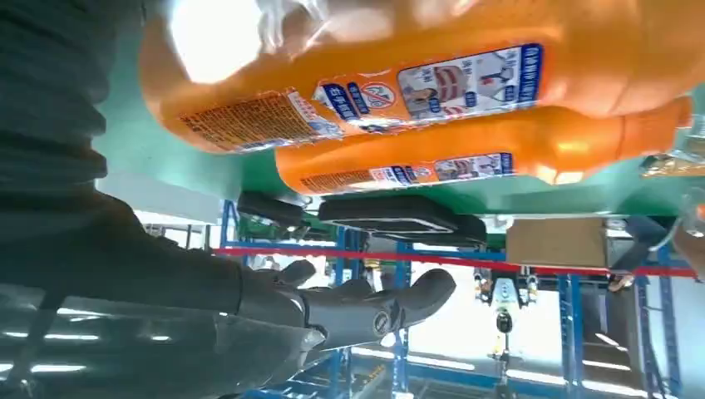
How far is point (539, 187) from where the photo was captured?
1.852 feet

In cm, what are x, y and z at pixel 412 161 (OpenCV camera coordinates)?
(4.3, -2.9, 25.7)

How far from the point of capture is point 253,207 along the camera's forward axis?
2.346 feet

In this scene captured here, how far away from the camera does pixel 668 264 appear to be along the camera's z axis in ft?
6.718

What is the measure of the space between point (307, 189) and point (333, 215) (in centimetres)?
45.2

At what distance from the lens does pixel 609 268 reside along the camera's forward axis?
0.837 m

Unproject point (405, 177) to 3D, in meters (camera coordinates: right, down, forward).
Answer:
(0.039, -0.019, 0.270)

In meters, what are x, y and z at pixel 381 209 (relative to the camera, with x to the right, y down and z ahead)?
(0.055, 0.015, 0.701)

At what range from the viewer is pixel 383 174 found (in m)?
0.272

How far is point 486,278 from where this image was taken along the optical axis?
4.078 m

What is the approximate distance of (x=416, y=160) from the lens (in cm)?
25.5

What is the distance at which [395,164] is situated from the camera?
0.262 m

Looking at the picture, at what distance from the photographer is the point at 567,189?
56.8 centimetres

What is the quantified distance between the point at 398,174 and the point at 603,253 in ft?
2.635
